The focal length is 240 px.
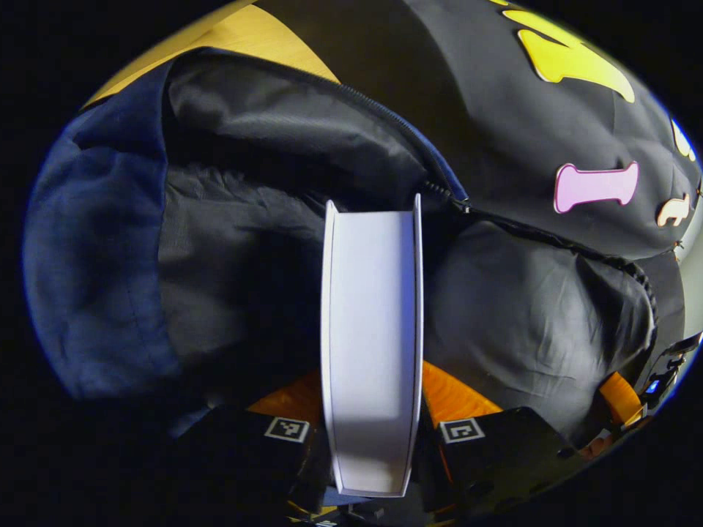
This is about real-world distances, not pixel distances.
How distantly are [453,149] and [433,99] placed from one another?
5.22 inches

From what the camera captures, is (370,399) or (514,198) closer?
(370,399)

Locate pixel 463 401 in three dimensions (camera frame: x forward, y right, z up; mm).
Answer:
(83, 51, -75)

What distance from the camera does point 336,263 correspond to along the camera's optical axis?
0.11m

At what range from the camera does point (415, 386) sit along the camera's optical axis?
0.09 metres

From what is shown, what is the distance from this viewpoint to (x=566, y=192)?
327 millimetres

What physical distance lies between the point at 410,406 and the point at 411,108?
17.89 inches

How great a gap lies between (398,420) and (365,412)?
17 mm

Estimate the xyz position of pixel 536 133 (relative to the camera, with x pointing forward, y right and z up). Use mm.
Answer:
(264, 337, 286)

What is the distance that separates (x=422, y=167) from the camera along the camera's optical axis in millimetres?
140

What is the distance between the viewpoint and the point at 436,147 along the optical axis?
0.39 metres

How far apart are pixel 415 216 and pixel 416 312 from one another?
0.05m

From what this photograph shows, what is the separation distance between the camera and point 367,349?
0.10 metres

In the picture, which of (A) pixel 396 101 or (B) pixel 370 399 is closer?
(B) pixel 370 399

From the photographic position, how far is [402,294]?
9.9 centimetres

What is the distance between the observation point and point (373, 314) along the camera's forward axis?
9.9 centimetres

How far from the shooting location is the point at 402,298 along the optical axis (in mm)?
99

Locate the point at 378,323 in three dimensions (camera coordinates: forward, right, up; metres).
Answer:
(0.098, 0.011, -0.030)

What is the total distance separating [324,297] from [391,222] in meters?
0.05

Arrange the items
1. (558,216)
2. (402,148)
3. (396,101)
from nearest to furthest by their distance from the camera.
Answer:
1. (402,148)
2. (396,101)
3. (558,216)

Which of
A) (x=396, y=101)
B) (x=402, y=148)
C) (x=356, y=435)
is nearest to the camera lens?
(x=356, y=435)

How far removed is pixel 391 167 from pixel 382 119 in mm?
38

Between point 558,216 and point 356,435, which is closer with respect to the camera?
point 356,435
